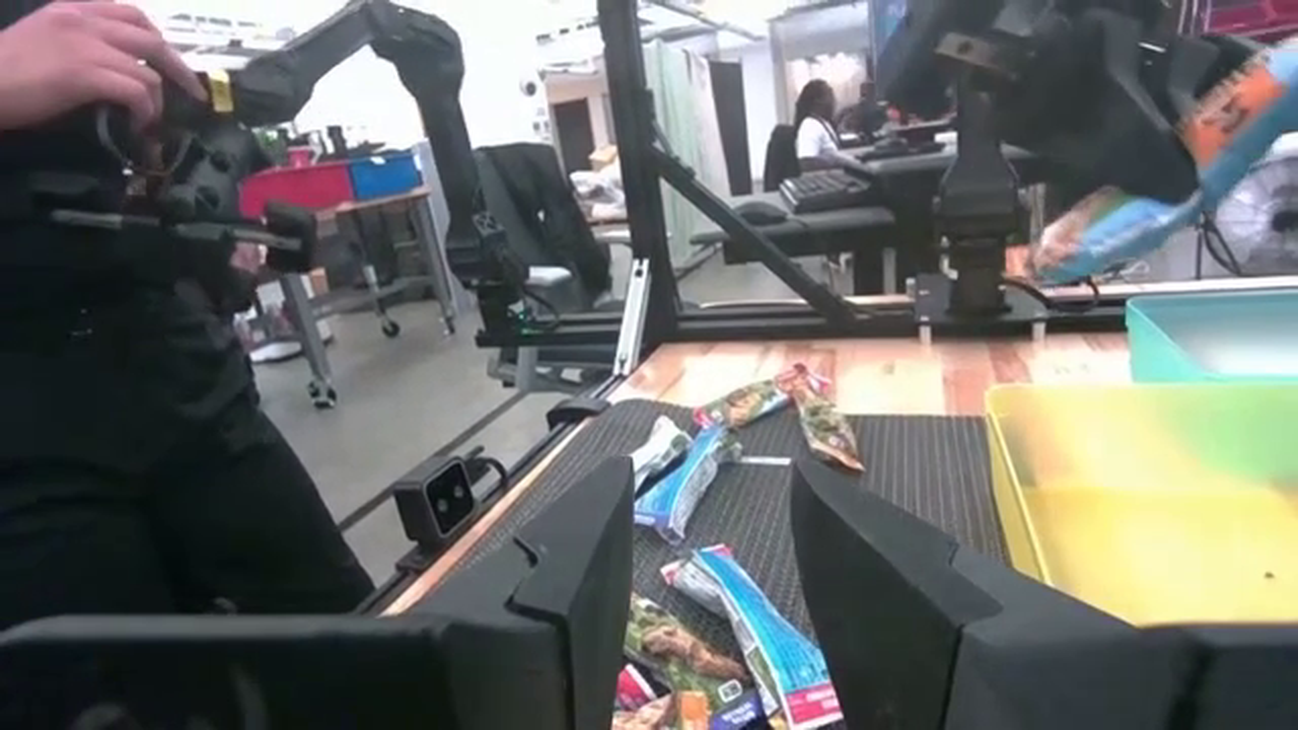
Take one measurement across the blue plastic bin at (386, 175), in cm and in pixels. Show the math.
Actual span: about 34.4 cm
Edges: (353, 181), (417, 170)
Apparent span = sqrt((417 - 353)^2 + (181 - 170)^2) = 65 px
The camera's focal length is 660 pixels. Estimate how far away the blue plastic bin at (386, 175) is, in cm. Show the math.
Distance = focal length * actual span / apparent span = 660 * 34.4 / 65 = 349.3 cm
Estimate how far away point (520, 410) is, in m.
2.817
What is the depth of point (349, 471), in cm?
249.9
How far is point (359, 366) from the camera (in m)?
3.778
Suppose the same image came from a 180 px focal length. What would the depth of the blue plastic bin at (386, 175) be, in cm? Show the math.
Distance = focal length * actual span / apparent span = 180 * 34.4 / 65 = 95.3 cm
